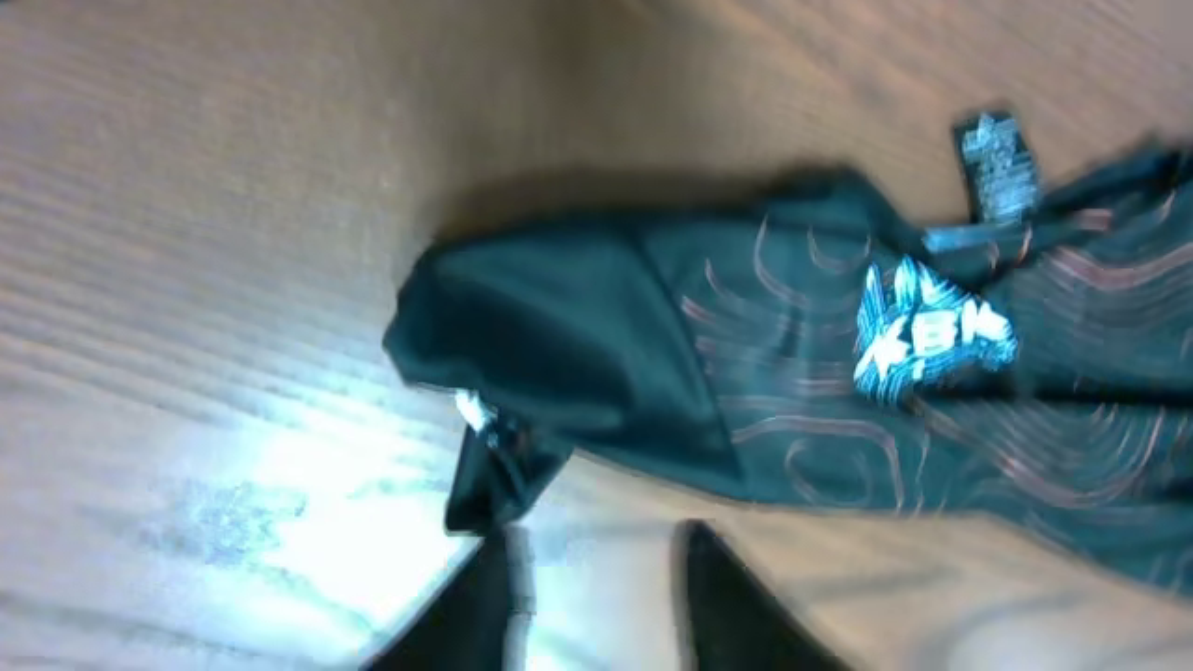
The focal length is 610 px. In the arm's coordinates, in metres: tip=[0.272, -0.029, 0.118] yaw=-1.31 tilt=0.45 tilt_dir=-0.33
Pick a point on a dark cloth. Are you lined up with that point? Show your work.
Dark cloth: pixel (644, 327)
Where the gripper would land: (512, 406)
Offset right in the picture: about 0.048 m
Offset up in the picture: about 0.026 m
Picture right, in the arm's axes = (cos(yaw), sin(yaw)) = (cos(-1.31), sin(-1.31)) = (0.258, -0.966)
Picture up, in the arm's axes = (-sin(yaw), cos(yaw)) = (0.966, 0.258)
Move = offset right * picture right + offset up * picture up = 0.048 * (0.258, -0.966) + 0.026 * (0.966, 0.258) = (0.037, -0.040) m
New position = tip + move = (0.272, -0.029) + (0.037, -0.040) = (0.309, -0.069) m
Distance to move = sqrt(0.037^2 + (-0.040)^2) = 0.054 m
Lined up (within 0.02 m)? 0.054 >= 0.02, so no
